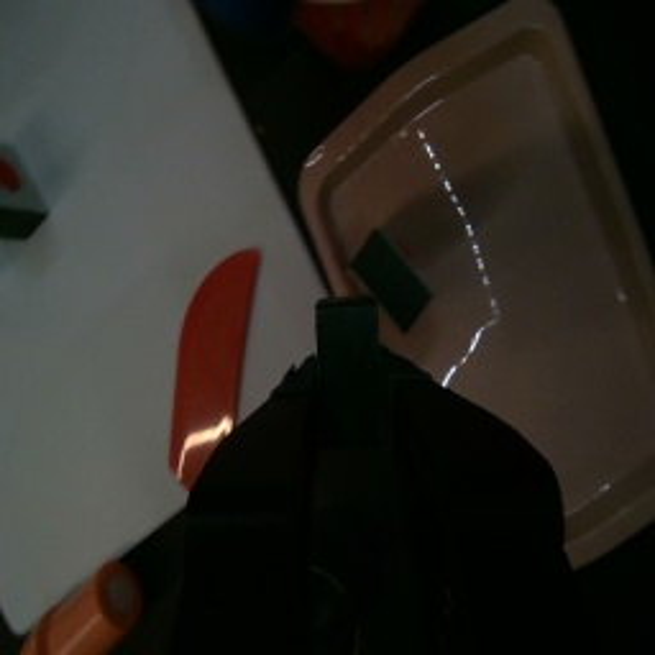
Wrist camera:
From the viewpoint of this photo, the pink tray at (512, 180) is 8.3 in away.
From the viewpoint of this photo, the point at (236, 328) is 9.0 in away.
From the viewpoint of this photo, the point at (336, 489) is 9.3 in away.
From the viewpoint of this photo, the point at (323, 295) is 8.8 in away.
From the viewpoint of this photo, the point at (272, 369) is 9.1 in away.
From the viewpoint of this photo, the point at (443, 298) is 8.7 in away.
